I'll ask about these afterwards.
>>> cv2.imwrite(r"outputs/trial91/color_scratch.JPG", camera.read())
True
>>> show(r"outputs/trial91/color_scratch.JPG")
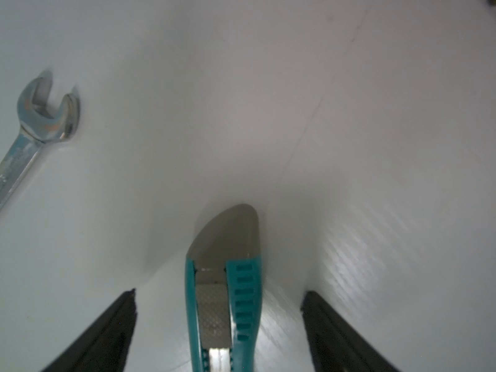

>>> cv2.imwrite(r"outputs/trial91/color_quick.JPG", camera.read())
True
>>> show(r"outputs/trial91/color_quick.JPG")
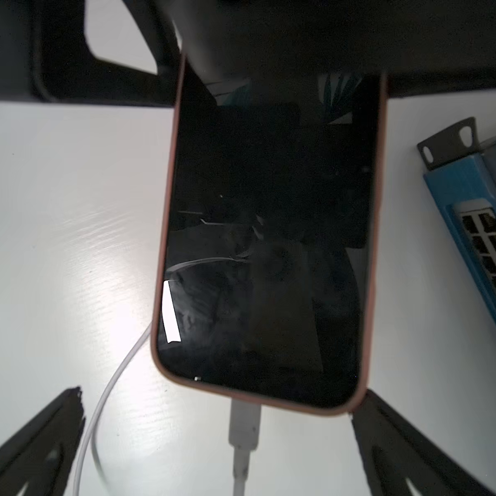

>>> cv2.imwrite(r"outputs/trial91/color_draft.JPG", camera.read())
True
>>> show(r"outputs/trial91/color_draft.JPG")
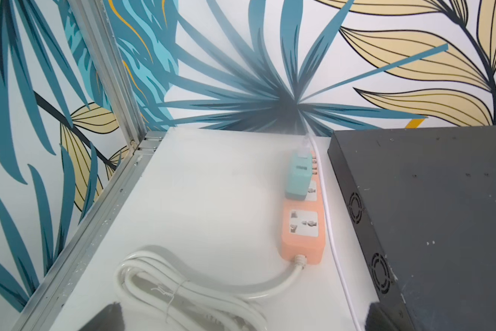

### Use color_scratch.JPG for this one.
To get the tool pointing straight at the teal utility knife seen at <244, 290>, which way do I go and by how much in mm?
11 mm right and 10 mm up

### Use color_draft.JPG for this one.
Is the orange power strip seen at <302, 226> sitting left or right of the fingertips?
right

